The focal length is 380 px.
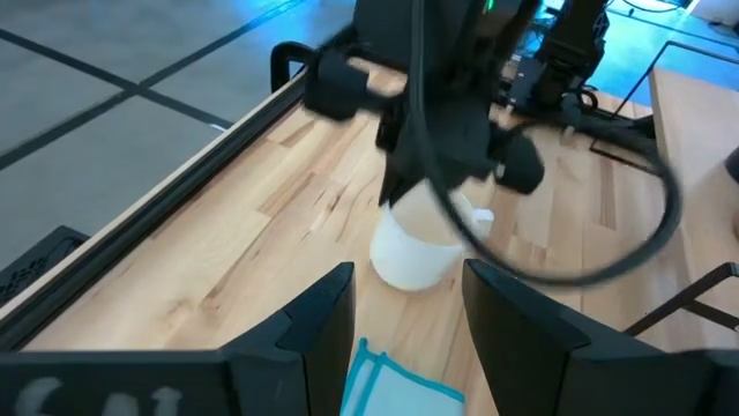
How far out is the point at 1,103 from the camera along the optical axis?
5.636ft

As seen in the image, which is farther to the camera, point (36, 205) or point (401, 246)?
point (36, 205)

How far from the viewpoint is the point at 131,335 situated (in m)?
0.321

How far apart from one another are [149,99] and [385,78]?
170.9cm

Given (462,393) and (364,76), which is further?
(462,393)

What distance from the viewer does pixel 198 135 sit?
5.759 feet

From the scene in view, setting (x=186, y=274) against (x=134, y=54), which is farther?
(x=134, y=54)

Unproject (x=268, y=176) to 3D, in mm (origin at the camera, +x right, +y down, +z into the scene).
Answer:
(-132, -45, 472)

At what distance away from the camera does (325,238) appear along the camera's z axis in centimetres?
42.1

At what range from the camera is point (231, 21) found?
2.595m

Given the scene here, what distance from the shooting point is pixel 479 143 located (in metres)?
0.222

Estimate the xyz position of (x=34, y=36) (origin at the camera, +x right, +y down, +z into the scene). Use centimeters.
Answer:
(-193.7, -100.4, 212.0)

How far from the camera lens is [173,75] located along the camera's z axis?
6.761ft

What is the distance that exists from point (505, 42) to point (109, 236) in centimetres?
39.3

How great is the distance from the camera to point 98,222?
4.492 feet

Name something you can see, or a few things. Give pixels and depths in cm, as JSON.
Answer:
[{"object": "white mug", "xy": [416, 247], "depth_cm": 33.8}]

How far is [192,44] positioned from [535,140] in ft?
7.807

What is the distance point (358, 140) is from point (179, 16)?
266.6 centimetres
